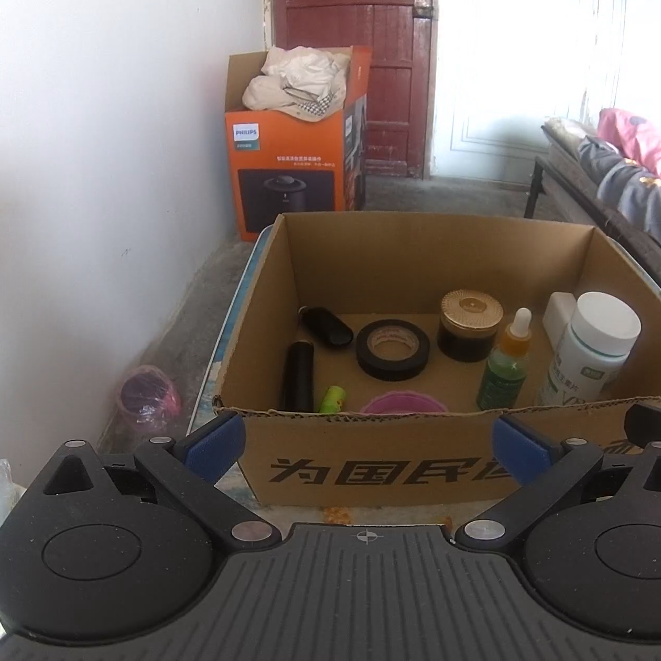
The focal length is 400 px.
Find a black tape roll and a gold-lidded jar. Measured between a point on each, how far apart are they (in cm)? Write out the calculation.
Black tape roll: pixel (403, 333), depth ≈ 34.8 cm
Gold-lidded jar: pixel (470, 316), depth ≈ 32.2 cm
Difference across the image ≈ 5.6 cm
Depth difference = 34.8 − 32.2 = 2.6 cm
Distance = √(difference across the image² + depth difference²) = √(5.6² + 2.6²) = 6.2 cm
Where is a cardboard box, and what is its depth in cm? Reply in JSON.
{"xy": [368, 267], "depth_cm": 35.6}
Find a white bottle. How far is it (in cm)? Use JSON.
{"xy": [598, 337], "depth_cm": 21.8}
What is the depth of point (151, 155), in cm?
88.0
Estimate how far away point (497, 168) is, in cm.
188.0
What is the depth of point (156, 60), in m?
0.773
